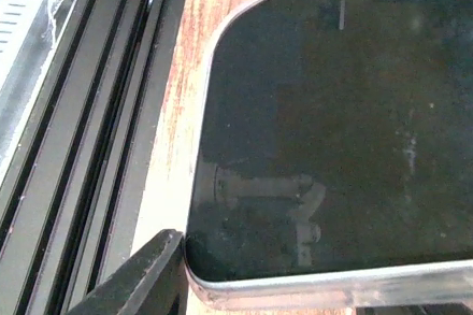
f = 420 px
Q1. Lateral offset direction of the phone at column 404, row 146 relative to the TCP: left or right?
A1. Right.

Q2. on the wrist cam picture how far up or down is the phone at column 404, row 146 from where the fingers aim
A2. Looks like 3.9 centimetres up.

